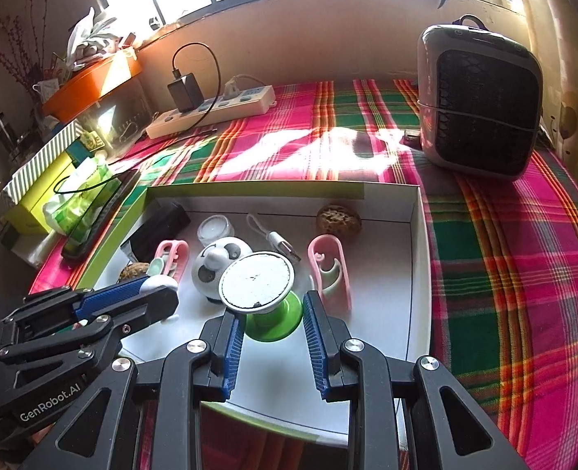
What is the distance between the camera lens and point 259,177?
0.243 m

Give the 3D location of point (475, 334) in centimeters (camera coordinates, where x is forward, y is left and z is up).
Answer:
(11.1, -11.2, -5.8)

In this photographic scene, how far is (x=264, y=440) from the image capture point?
10.2 centimetres

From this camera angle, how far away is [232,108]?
0.353 m

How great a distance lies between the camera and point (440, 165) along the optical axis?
0.636 feet

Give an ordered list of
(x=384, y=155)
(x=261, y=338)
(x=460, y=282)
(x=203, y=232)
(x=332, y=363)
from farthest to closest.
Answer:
(x=384, y=155), (x=203, y=232), (x=460, y=282), (x=261, y=338), (x=332, y=363)

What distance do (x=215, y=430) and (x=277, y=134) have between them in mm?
300

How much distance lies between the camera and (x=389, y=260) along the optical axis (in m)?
0.155

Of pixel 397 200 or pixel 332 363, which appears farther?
pixel 397 200

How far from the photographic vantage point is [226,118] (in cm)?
36.8

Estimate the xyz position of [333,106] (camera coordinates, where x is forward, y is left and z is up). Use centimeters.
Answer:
(33.0, -6.7, 18.7)

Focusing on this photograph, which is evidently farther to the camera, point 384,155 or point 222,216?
point 384,155

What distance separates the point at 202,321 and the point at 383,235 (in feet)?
0.448

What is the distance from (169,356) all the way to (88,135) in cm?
62.5

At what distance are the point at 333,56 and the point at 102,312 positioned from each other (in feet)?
1.685

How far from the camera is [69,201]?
10.65 inches

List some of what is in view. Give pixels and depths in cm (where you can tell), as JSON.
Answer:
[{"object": "small heater", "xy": [479, 107]}, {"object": "green-footed stand", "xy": [274, 324], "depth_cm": 11.3}, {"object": "plaid cloth", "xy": [499, 287]}, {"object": "white round disc", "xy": [256, 283], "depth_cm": 10.5}]

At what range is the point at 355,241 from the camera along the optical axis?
17.1cm
